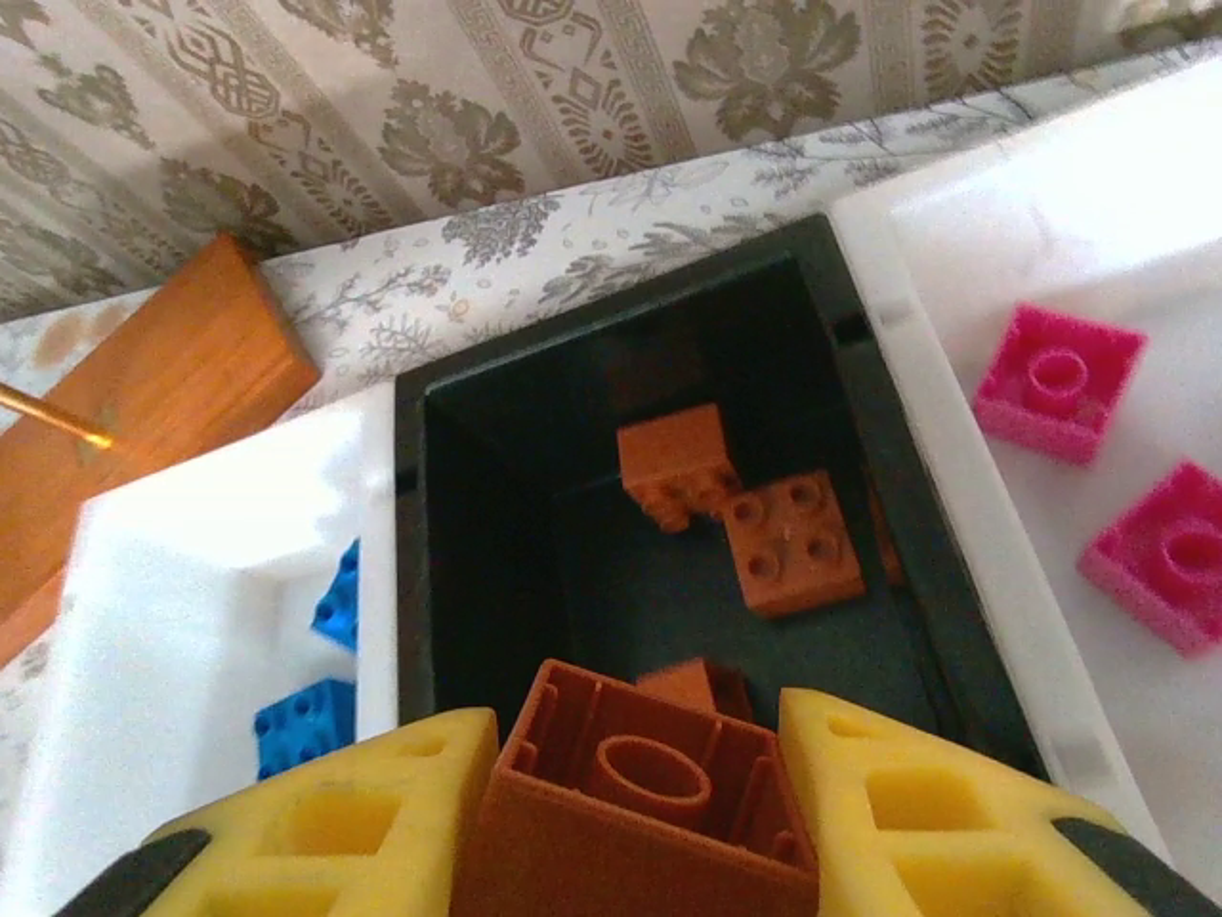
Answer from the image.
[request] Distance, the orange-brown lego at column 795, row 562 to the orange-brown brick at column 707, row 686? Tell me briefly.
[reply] 4.1 cm or so.
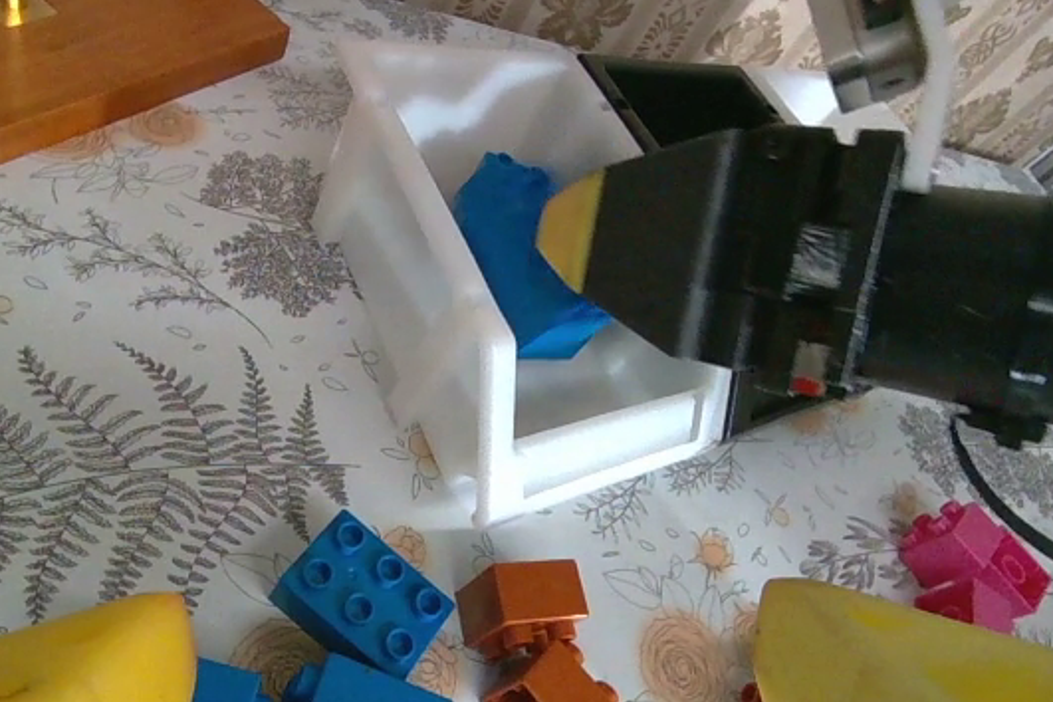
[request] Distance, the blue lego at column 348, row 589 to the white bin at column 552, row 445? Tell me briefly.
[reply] 8.3 cm or so.
